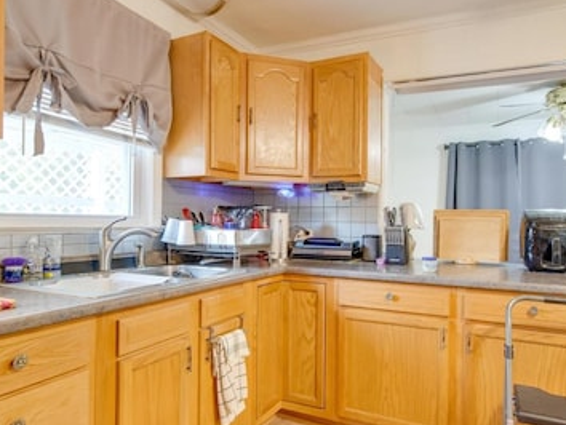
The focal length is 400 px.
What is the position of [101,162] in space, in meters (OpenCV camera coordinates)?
(-0.92, -0.26, 2.13)

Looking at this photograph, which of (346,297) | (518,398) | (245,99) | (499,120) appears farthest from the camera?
(499,120)

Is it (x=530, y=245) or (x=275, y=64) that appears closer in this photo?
(x=530, y=245)

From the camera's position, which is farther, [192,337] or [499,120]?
[499,120]

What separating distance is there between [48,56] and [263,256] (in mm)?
1421

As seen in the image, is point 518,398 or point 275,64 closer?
point 518,398

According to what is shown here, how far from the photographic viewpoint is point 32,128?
1.83 m

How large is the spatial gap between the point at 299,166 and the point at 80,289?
141 centimetres

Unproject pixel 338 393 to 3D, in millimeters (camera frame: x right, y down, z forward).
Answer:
(300, 964, 2089)

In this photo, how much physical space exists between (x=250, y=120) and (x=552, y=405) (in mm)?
2009

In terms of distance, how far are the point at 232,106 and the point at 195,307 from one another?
1261mm

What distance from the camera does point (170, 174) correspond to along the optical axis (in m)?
2.34

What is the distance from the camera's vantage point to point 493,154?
15.2 feet

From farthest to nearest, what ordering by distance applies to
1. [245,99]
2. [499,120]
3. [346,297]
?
[499,120] → [245,99] → [346,297]

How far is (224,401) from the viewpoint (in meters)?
1.71

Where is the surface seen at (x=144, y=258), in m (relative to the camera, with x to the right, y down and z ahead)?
(-0.73, 0.25, 2.20)

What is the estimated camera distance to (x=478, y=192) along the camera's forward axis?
471 centimetres

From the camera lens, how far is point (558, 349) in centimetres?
159

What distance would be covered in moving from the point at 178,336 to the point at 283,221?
3.58 ft

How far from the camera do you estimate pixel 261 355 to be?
2.06 m

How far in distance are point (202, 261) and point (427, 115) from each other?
3.16m

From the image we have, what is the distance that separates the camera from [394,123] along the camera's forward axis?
4.73 m

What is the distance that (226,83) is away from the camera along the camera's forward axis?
2.35 meters
